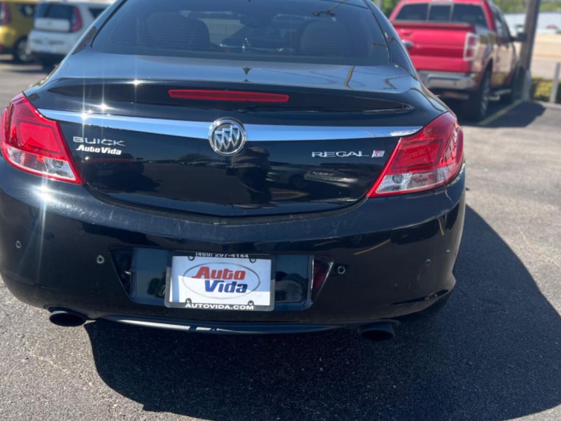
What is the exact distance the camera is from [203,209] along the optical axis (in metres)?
2.21

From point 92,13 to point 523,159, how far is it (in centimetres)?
1155

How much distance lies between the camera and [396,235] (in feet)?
7.44

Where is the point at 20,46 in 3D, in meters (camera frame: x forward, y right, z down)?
(16.69, -7.17, -4.52)

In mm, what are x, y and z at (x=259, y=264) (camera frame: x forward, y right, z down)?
(2200, -74, 191)

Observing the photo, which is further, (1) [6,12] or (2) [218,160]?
(1) [6,12]

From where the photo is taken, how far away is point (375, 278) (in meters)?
2.30

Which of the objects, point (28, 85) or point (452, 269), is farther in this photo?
point (28, 85)

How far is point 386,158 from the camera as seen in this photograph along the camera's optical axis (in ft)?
7.38

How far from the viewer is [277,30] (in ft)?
9.97

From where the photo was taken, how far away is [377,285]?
2308 mm

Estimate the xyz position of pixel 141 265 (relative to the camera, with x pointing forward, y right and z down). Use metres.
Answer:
(2.22, -0.50, 0.20)

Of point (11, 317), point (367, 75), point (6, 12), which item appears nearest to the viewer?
point (367, 75)

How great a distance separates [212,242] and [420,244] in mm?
772

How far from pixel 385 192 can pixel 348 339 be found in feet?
3.47

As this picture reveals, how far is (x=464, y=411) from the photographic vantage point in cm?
254

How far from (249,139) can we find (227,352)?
1.15m

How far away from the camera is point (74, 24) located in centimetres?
1439

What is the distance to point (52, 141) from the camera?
2256mm

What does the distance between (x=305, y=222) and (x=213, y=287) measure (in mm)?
402

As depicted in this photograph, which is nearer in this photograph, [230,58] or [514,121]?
[230,58]

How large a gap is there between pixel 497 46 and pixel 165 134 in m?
9.77

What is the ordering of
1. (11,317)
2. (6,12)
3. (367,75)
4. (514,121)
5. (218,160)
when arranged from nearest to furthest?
(218,160), (367,75), (11,317), (514,121), (6,12)
